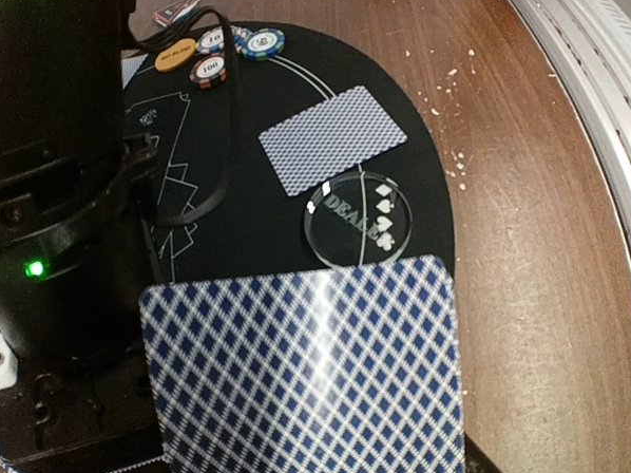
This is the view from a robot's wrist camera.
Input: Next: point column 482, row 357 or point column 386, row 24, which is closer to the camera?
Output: Point column 482, row 357, by the look of it.
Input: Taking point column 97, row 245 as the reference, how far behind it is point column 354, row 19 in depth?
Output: Approximately 21.7 centimetres.
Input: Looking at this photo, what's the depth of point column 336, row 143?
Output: 22.7 centimetres.
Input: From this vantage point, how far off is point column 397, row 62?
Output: Roughly 25.2 centimetres from the viewpoint.
